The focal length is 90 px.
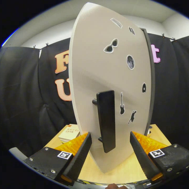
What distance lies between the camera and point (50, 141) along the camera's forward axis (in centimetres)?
63.9

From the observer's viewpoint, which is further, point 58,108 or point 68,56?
point 58,108

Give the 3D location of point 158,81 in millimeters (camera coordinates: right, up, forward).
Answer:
(647, 163, 703)

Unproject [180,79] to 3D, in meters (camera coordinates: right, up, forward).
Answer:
(0.960, 0.222, 0.589)

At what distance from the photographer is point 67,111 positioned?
3.207ft

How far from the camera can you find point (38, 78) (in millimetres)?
955

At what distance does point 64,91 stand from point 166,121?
4.263ft

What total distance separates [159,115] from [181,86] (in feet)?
1.63

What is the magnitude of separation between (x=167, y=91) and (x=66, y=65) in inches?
45.78

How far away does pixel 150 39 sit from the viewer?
0.62 m

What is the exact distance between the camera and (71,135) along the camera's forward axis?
618 millimetres

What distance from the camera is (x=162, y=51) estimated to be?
619 millimetres

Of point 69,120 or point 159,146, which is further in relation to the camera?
point 69,120

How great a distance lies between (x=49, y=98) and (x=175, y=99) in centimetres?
152.3

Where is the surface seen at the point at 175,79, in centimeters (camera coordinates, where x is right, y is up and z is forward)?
(88.6, 21.9, 62.6)

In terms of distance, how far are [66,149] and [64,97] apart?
3.002ft

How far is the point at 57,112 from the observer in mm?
1018

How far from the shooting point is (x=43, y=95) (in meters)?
0.97

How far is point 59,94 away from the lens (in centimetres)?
95.6

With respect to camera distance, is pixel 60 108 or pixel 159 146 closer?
pixel 159 146

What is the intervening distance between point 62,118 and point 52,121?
15.8 centimetres
